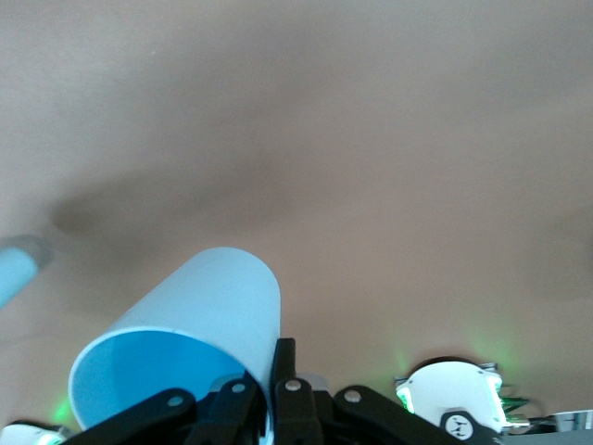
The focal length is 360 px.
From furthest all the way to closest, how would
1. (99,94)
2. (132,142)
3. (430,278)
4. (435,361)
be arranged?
1. (435,361)
2. (430,278)
3. (132,142)
4. (99,94)

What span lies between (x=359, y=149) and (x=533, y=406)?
672mm

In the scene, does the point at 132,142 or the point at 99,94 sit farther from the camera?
the point at 132,142

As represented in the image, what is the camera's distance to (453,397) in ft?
1.98

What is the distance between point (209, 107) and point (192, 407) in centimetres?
36.4

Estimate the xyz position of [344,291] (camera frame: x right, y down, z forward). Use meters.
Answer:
(0.071, 0.106, 0.563)

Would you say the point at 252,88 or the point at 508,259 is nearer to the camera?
the point at 252,88

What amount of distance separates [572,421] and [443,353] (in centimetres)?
34.9

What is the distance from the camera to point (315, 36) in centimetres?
36.1

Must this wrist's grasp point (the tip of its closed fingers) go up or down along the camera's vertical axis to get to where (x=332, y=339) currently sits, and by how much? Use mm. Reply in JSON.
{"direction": "down", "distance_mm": 145}

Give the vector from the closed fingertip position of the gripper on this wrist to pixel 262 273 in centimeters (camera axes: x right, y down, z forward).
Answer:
(-0.7, -3.6, 1.2)

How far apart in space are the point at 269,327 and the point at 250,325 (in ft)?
0.05

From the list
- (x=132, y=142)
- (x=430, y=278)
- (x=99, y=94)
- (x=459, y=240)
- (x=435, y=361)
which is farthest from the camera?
(x=435, y=361)

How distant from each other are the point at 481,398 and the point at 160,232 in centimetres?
59.5

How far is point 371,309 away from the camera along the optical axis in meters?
0.58

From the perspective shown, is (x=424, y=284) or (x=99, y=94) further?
(x=424, y=284)

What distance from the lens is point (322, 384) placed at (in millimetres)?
676

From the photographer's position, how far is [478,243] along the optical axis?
19.44 inches

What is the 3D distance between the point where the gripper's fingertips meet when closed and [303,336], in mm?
488

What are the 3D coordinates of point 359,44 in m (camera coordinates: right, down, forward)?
(0.062, -0.183, 0.362)

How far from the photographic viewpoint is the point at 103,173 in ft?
1.55

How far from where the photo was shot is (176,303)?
0.13 m

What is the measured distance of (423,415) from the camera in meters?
0.61

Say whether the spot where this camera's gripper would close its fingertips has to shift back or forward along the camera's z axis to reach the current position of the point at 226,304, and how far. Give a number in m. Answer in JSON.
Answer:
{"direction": "back", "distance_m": 0.028}

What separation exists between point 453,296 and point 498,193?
18.5cm

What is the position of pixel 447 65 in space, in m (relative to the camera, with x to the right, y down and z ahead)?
(0.153, -0.164, 0.367)

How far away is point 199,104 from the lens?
16.14 inches
